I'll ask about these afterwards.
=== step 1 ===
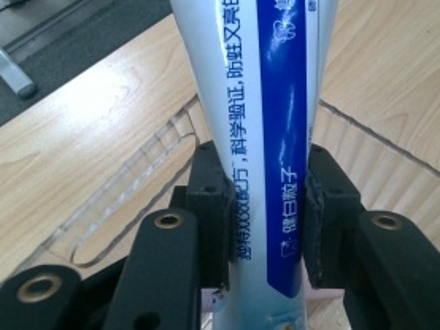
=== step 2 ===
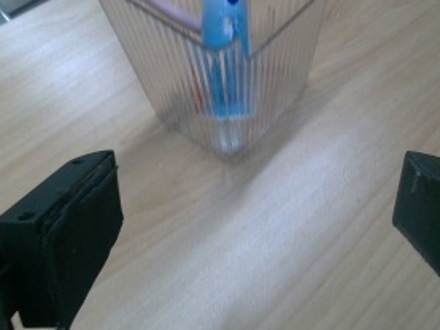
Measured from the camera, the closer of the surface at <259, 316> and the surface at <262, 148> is the surface at <259, 316>.
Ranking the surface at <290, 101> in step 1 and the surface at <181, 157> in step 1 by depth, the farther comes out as the surface at <181, 157> in step 1.
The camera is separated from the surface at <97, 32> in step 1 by 133cm.
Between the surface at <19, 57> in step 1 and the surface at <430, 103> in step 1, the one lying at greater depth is the surface at <19, 57> in step 1.
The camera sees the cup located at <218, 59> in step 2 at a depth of 17cm.
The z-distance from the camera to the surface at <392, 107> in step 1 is 24cm.
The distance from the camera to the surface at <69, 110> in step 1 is 28cm.
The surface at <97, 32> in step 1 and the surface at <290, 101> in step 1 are 142cm apart.
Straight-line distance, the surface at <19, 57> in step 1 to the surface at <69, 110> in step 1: 125cm.
